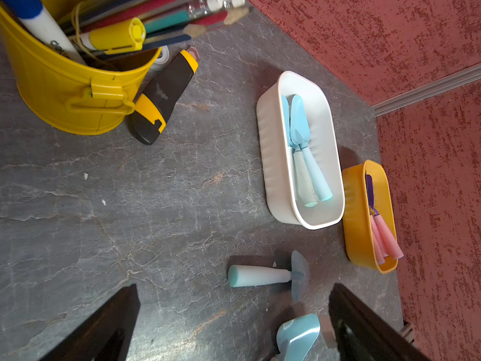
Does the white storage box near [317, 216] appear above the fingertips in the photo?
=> yes
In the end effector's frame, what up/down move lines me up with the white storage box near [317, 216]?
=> down by 0.136 m
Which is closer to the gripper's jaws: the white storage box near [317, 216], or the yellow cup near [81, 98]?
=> yellow cup
